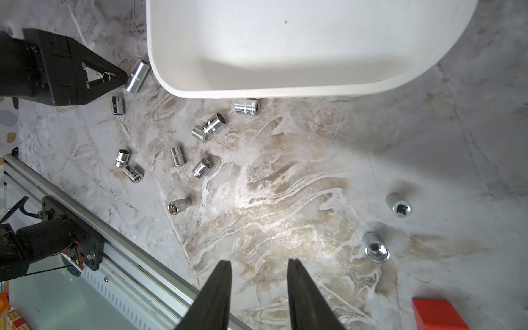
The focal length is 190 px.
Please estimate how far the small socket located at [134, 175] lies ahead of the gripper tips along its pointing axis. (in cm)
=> About 18.4 cm.
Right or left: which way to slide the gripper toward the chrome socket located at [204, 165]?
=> I'm going with left.
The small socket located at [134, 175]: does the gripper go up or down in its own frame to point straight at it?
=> You'd move down.
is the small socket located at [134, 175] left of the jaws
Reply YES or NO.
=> YES
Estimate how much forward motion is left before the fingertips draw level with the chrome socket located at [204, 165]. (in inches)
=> Roughly 5.8 in ahead of the tips.
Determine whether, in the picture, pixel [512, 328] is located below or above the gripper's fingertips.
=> In the picture, pixel [512, 328] is below the gripper's fingertips.
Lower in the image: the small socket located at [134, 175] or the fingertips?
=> The fingertips are lower in the image.
